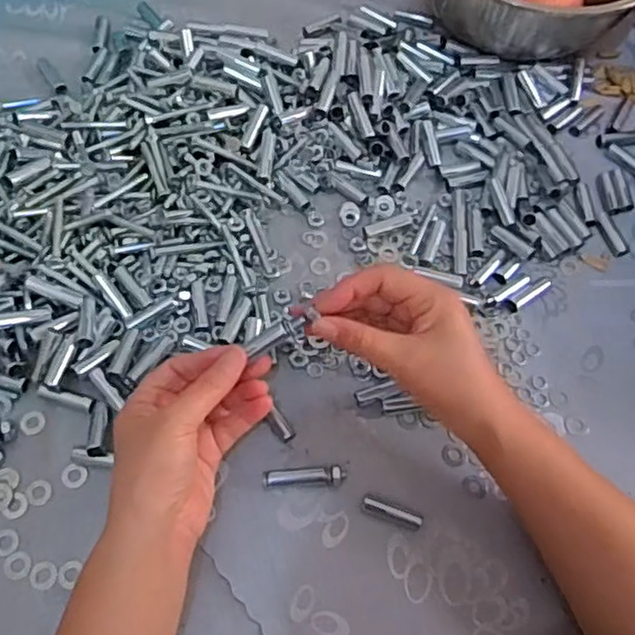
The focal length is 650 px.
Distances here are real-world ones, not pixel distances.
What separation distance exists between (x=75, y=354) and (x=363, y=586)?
0.809ft

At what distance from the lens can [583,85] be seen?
0.620 meters

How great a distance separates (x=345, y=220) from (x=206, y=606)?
0.999 feet

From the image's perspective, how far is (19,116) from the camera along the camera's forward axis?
0.548 metres

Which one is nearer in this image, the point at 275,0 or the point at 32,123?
the point at 32,123

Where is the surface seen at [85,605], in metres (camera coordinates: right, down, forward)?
(-0.118, 0.147, 0.325)

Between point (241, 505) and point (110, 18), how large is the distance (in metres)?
0.472

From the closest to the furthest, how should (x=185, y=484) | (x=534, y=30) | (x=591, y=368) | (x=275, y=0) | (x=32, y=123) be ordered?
(x=185, y=484) < (x=591, y=368) < (x=32, y=123) < (x=534, y=30) < (x=275, y=0)

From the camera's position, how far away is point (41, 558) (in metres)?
0.400

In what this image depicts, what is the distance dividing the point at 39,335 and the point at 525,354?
34.9 centimetres

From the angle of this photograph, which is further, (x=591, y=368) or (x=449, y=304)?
(x=591, y=368)

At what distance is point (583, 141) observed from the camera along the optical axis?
0.592 meters

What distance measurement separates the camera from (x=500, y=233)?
525mm

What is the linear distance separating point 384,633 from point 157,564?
150 mm

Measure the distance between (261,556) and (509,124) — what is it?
416 millimetres

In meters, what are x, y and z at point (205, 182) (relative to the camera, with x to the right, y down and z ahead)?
(-0.089, -0.107, 0.518)

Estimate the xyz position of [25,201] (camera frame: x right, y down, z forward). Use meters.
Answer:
(-0.214, -0.084, 0.475)

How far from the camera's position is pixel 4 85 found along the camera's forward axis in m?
0.576

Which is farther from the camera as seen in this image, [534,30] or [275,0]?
[275,0]

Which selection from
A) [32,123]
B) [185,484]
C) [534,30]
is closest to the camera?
[185,484]

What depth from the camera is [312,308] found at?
385 millimetres

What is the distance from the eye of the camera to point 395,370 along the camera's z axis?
14.66 inches

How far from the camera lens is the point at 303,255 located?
0.517 metres
